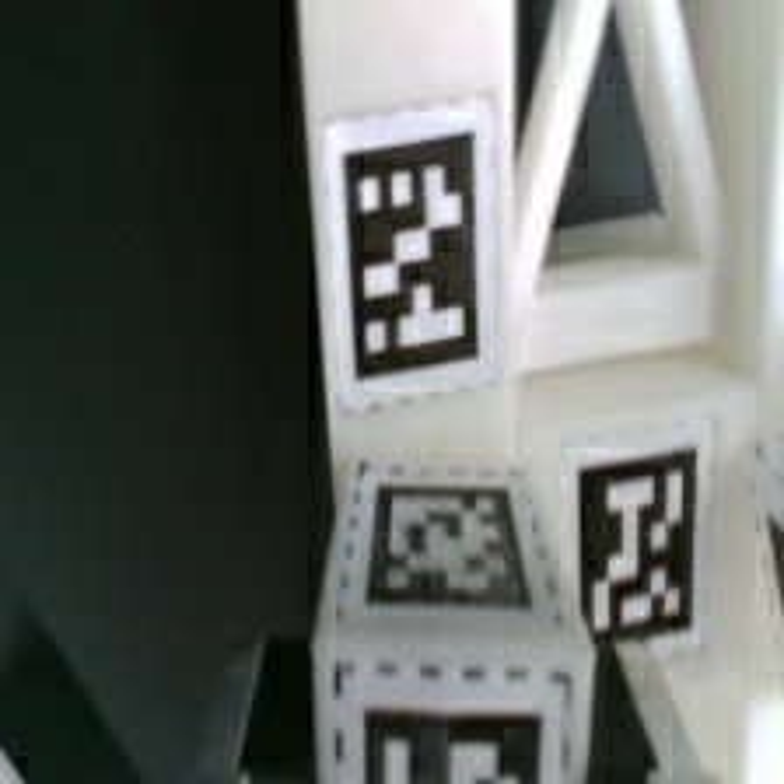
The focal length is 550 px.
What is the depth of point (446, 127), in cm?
8.1
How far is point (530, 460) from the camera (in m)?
0.090
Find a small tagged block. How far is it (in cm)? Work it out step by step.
Location: (446, 652)
Edges: (320, 624), (582, 624)
Size in pixels = 582 - 320 = 262 px
Physical size ≈ 2.9 cm
Depth = focal length × physical size / size in pixels = 550 × 2.9 / 262 = 6.1 cm
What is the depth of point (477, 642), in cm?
6.0
